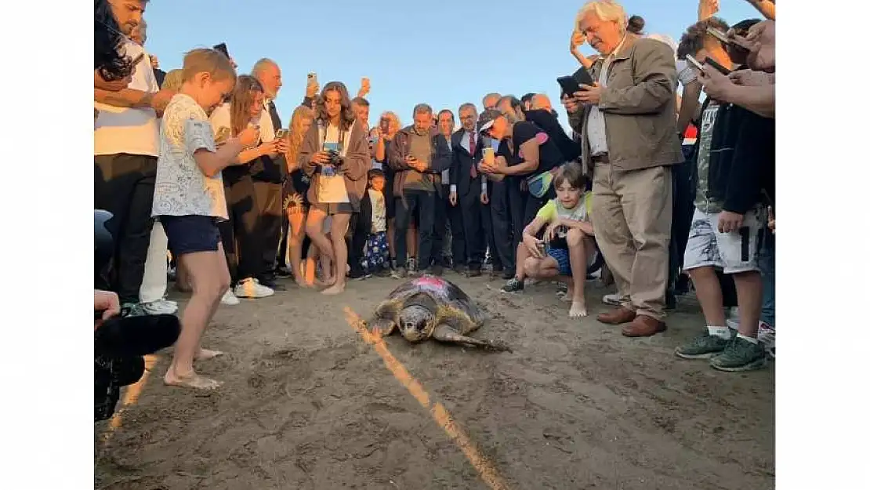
Prompt: Width across the beige trousers @ (634, 234), please. (Unit: metres)
Response: I'd put it at 0.43 metres.

Prompt: How long is the man with white hair @ (269, 173) please? (Unit: metres)
Response: 1.65 metres end to end.

Prompt: The man with white hair @ (269, 173) or the boy in patterned white shirt, farther from camera?
Response: That would be the man with white hair.

Prompt: From the image, estimate how long the green sneaker @ (741, 356) really is. (Unit: metres)
Response: I'd say 0.25 metres.

Prompt: how far away is the green sneaker @ (741, 356) from the camera in this shot
(Unit: metres)
Response: The depth is 2.63 metres.

